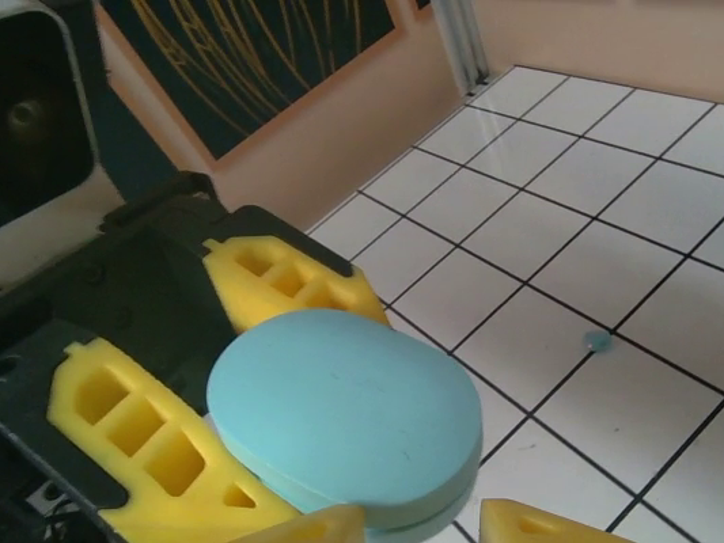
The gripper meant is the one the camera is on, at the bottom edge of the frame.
1. How far apart sideways are the gripper tips and the earbud at 599,341, and in what direction? In centimetres, please. Count left as positive.
-15.2
2. What's the camera depth reading for the earbud at 599,341? In centimetres, please.
43.9
